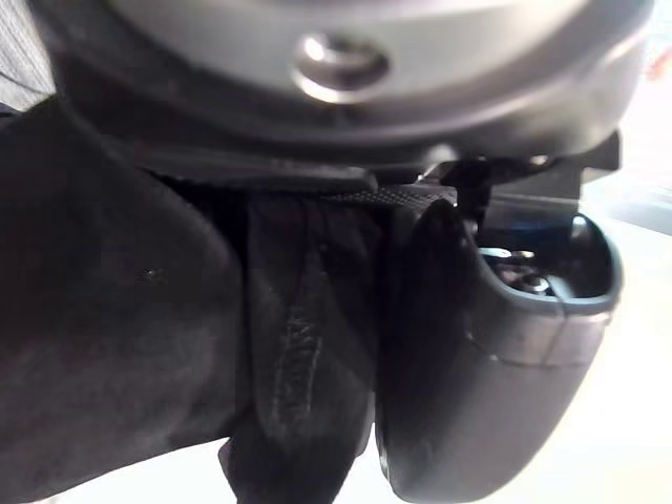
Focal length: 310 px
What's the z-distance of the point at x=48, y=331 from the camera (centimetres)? 6.2 centimetres
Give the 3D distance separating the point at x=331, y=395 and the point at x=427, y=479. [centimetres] 2.9 centimetres
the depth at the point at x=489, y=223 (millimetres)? 60 millimetres
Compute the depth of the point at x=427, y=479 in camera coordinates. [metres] 0.072 metres
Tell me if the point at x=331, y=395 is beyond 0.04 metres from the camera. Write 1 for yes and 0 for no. 1
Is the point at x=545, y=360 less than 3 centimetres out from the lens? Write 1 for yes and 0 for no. 0
